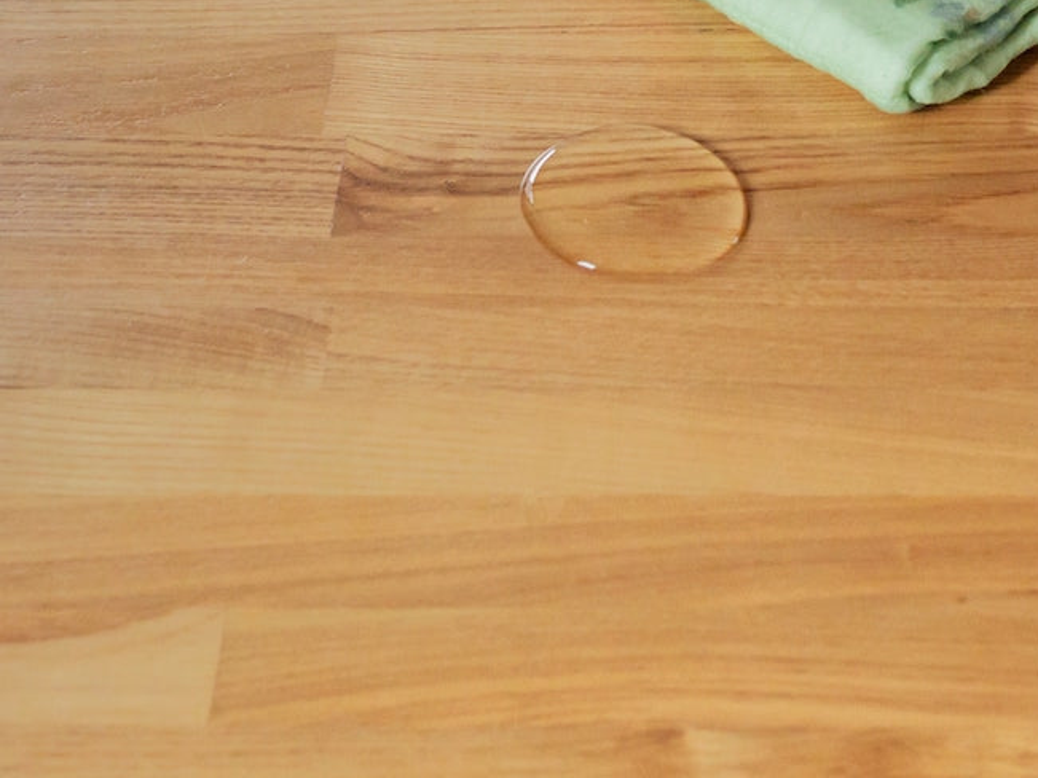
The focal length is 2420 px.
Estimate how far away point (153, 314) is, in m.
0.64
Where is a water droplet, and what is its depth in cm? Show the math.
Location: (633, 201)
Edges: (522, 190), (747, 212)
Size in pixels = sqrt((747 - 522)^2 + (212 - 190)^2) = 226 px
Physical size ≈ 6.0 cm
Depth = focal length * physical size / size in pixels = 2420 * 6.0 / 226 = 64.2 cm
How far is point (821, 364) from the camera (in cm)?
61.6
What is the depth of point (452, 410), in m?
0.61
